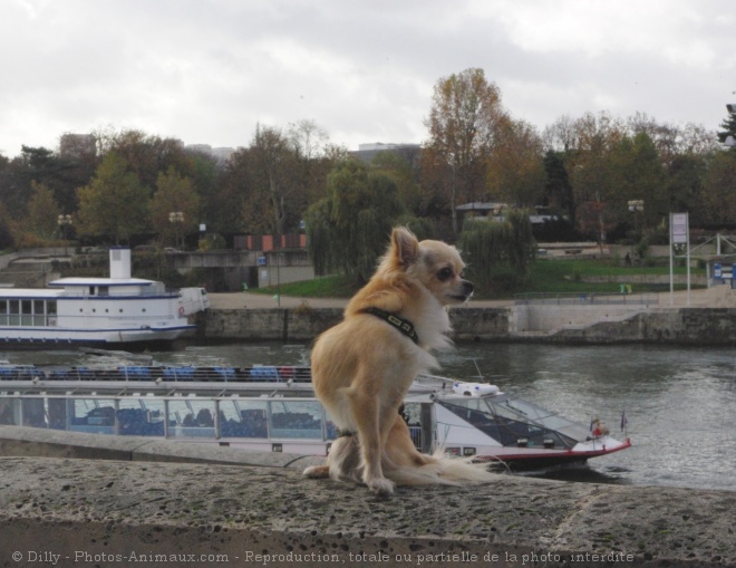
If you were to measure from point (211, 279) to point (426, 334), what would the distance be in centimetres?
6687

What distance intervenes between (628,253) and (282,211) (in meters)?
25.9

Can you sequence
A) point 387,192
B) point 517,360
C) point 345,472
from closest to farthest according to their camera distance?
1. point 345,472
2. point 517,360
3. point 387,192

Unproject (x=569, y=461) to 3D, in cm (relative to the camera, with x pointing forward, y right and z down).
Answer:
(2222, 416, 366)

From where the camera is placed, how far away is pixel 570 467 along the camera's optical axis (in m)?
22.4

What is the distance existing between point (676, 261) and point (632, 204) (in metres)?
4.96

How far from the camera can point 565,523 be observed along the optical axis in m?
3.14

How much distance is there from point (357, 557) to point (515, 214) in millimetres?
54139

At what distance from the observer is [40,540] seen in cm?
350

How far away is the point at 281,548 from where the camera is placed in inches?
129

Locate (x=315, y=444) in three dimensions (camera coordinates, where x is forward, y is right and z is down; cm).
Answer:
(1970, -97, 294)

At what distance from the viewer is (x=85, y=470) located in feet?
13.2

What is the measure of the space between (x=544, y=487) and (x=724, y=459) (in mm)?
20490

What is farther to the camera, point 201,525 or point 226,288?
point 226,288

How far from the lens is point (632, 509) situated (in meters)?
3.18

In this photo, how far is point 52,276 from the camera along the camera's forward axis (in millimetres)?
69562

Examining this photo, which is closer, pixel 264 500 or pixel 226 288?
pixel 264 500

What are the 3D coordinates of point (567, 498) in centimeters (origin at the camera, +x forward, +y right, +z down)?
(337, 62, 67)

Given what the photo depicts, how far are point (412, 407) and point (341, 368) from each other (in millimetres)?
16440

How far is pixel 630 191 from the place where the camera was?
232ft

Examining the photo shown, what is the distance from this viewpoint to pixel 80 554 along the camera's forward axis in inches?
137

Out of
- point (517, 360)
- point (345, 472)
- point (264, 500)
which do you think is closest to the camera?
point (264, 500)

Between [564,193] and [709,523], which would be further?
[564,193]
